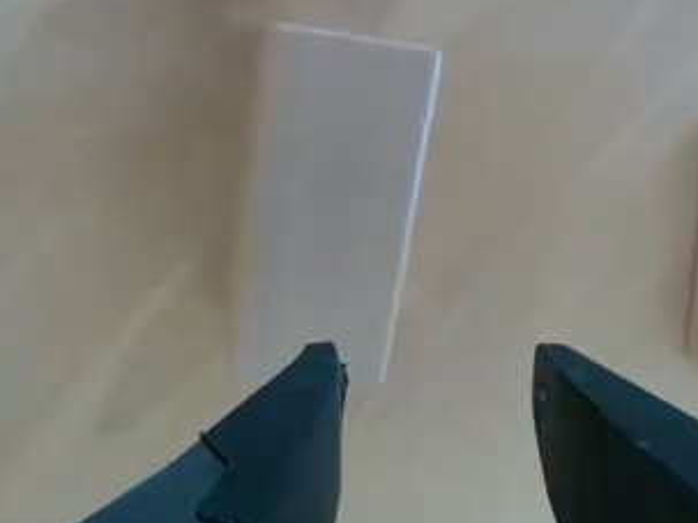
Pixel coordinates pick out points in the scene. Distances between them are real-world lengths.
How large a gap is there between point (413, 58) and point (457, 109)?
1.5 centimetres

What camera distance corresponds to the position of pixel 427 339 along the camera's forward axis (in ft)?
0.58

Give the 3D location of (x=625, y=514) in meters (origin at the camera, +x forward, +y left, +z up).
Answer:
(0.070, -0.026, -0.024)

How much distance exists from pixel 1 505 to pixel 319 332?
7.8 centimetres

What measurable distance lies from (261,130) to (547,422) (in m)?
0.09

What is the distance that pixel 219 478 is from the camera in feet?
0.22

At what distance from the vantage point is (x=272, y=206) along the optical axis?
15.5 centimetres

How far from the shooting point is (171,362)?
161 mm

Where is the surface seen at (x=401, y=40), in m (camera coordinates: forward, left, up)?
(0.150, -0.011, 0.045)

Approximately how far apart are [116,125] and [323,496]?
0.09 metres

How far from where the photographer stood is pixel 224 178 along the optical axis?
15.1 cm

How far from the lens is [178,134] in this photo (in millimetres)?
146

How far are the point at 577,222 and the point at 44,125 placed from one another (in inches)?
4.62

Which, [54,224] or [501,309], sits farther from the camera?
[501,309]

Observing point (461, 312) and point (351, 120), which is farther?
point (461, 312)

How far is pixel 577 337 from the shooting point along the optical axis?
0.19 m

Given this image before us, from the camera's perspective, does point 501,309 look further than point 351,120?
Yes

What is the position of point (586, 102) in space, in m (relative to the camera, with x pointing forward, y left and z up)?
(0.165, -0.053, 0.035)

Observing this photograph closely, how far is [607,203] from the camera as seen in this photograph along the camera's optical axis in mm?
176

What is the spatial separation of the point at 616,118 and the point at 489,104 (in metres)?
0.03

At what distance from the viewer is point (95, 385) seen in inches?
6.25
